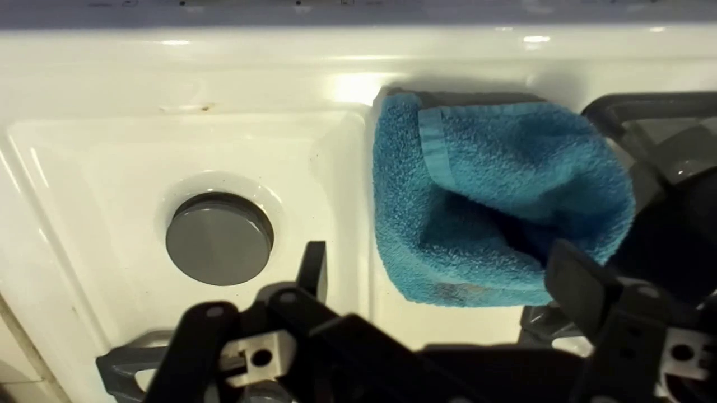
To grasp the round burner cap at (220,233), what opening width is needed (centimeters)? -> about 7.9 cm
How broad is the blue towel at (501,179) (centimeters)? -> about 15.0 cm
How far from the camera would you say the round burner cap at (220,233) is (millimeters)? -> about 318 mm
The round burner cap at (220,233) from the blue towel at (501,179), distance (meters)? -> about 0.209 m
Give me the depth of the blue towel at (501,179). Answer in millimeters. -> about 245 mm
